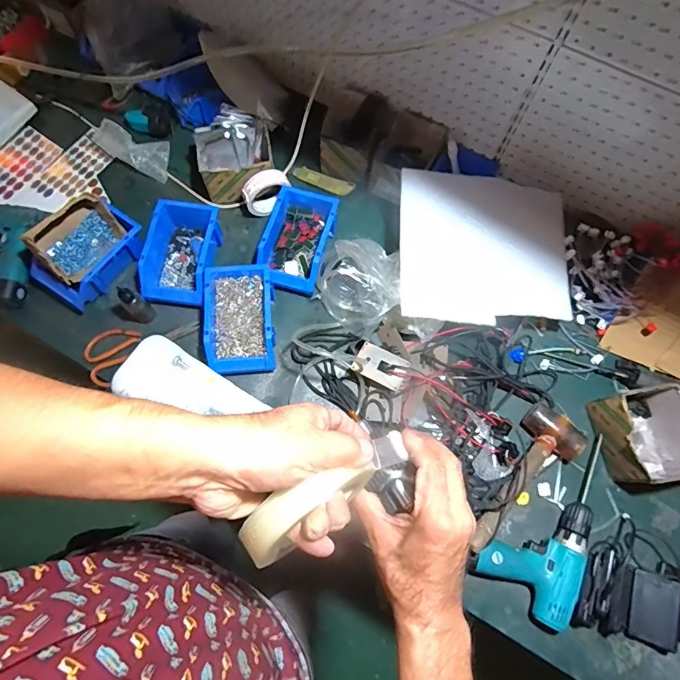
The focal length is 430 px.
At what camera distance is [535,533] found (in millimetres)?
701

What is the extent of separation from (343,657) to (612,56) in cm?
149.5

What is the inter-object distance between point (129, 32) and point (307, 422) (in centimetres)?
109.3

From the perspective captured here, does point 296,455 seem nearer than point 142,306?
Yes

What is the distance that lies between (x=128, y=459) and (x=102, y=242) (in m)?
0.705

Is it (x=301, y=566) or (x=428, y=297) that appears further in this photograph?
(x=301, y=566)

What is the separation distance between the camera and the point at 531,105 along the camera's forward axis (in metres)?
0.735

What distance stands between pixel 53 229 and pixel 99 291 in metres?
0.127

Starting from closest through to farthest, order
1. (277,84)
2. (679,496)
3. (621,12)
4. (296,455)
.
(296,455)
(621,12)
(679,496)
(277,84)

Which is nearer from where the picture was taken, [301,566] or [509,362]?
[509,362]

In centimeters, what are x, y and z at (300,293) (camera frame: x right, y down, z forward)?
(-7.3, -8.6, 80.1)

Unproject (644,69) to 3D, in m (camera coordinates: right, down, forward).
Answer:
(0.425, -0.378, 0.604)

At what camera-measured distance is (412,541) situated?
34.2cm

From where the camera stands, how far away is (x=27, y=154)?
925 mm

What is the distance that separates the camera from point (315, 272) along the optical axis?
78.9cm

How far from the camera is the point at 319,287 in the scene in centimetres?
80.3

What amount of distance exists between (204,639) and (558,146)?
2.870 ft

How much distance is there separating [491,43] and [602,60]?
16.5cm

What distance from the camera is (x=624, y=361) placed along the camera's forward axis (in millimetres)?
801

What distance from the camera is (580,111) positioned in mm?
703

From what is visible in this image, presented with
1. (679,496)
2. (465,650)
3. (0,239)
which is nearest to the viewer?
(465,650)

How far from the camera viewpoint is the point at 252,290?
2.597 ft

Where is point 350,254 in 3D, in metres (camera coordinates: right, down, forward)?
(0.017, -0.143, 0.725)
